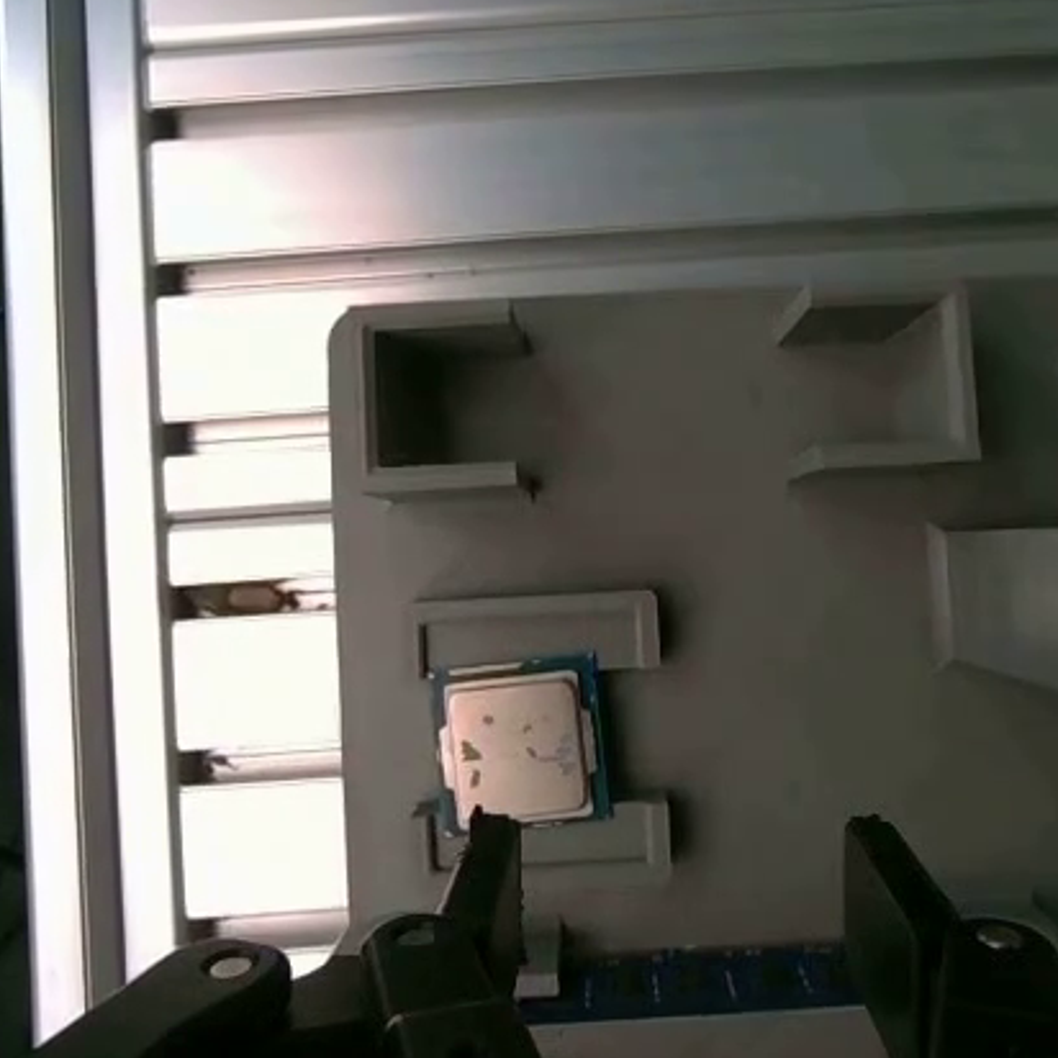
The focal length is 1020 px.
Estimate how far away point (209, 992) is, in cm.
9.4
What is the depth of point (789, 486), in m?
0.242
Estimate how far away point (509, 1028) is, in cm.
8.3
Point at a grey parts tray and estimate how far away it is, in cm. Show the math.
Pixel: (656, 414)
Edge pixels: (785, 290), (810, 937)
Size in the image = sqrt((810 - 785)^2 + (937 - 290)^2) = 647 px
Real size ≈ 15.3 cm
Depth = focal length * real size / size in the image = 1020 * 15.3 / 647 = 24.1 cm
